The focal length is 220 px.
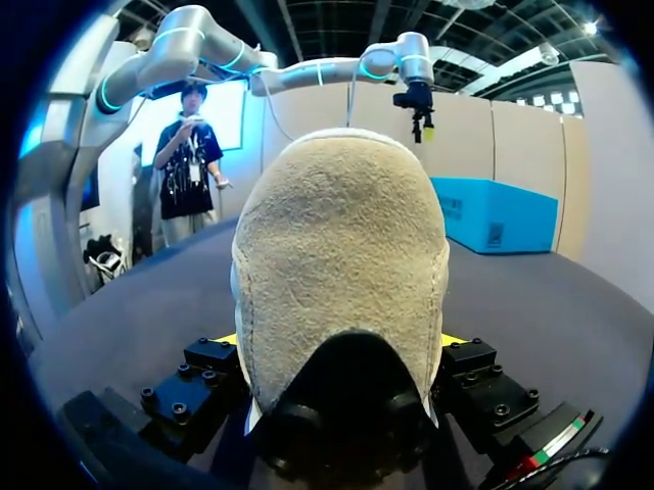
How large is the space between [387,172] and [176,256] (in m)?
0.400

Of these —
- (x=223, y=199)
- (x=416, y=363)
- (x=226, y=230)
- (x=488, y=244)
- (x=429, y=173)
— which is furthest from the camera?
(x=429, y=173)

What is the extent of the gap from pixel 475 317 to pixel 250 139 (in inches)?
81.81

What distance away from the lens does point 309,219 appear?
66 mm

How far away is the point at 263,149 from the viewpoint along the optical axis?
1766 mm

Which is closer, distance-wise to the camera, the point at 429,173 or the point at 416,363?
the point at 416,363

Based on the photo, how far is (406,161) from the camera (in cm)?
6.8

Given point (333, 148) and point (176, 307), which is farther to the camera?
point (176, 307)

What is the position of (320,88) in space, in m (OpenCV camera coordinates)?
(-0.190, -1.477, 1.531)

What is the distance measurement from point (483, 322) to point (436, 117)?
2.082 metres

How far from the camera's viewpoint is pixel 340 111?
159.9cm

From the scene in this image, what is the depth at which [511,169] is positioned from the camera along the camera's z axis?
1.471m

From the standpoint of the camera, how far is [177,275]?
240 millimetres

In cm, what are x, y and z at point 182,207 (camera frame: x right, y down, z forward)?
(-88.4, -24.2, 94.0)

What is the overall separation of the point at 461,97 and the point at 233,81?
211.6cm

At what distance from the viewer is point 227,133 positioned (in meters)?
1.432

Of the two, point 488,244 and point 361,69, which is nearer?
point 488,244

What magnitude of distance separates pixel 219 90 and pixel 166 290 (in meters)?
1.964

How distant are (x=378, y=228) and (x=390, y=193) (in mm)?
12

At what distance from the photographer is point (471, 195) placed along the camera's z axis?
0.364 meters

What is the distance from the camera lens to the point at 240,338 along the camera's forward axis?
0.068 meters

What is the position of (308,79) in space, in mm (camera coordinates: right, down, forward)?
(-109, -567, 534)

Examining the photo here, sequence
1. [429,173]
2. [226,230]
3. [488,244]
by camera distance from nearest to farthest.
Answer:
[488,244]
[226,230]
[429,173]
